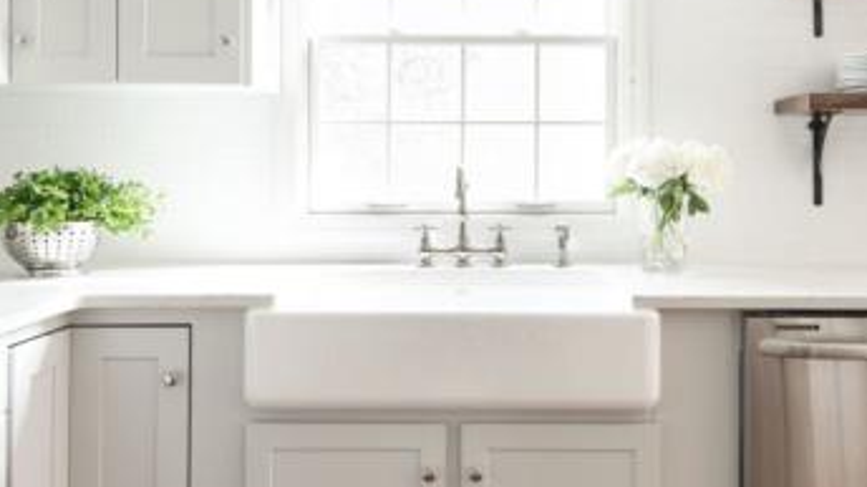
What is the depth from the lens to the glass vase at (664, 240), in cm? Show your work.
Edge pixels: (661, 211), (661, 272)
True size across the line of sight ≈ 15.5 cm
Size in the image = 272 − 211 = 61 px
Focal length ≈ 1120 px
Distance from the camera = focal length × true size / size in the image = 1120 × 15.5 / 61 = 284.6 cm
